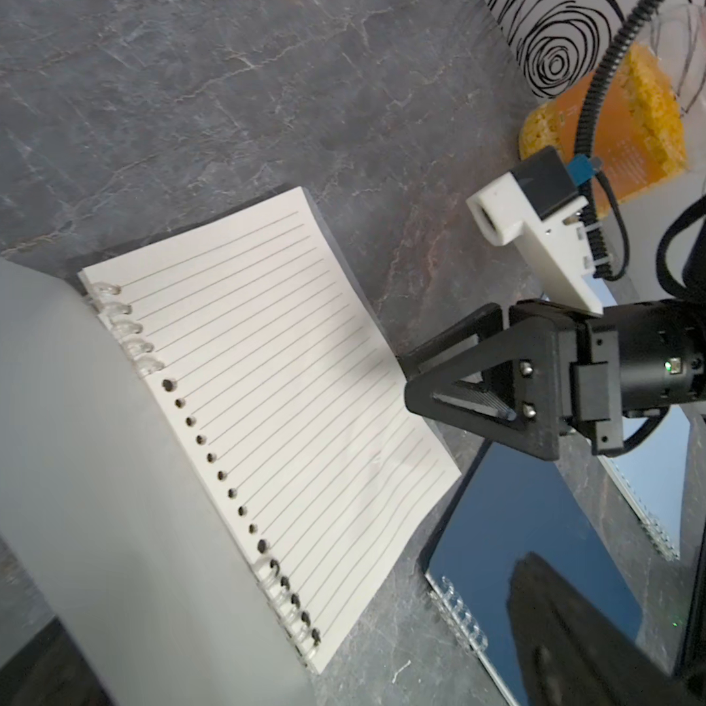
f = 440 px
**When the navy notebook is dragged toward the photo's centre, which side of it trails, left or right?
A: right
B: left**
A

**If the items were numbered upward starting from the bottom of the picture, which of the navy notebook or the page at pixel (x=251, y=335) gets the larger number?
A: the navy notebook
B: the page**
B

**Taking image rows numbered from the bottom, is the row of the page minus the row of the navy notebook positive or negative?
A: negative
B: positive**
B

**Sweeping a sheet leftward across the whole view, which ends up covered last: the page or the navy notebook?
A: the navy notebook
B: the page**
B

